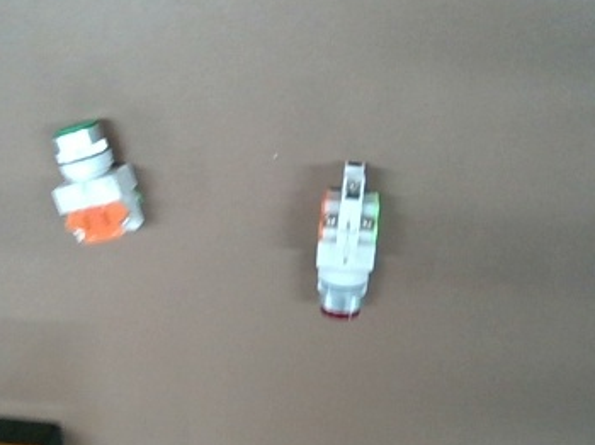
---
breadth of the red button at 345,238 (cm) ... 3
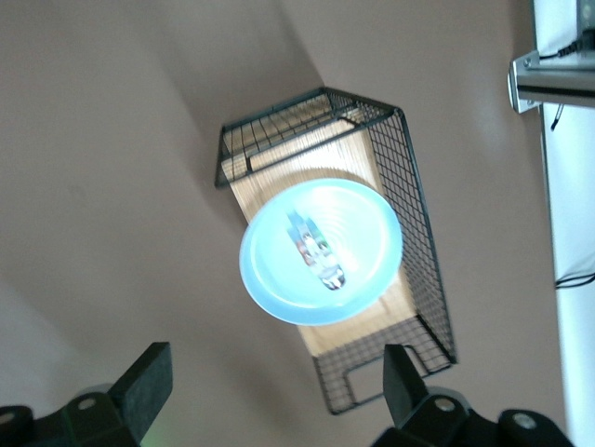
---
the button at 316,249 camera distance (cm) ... 38
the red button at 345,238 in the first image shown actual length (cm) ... 9
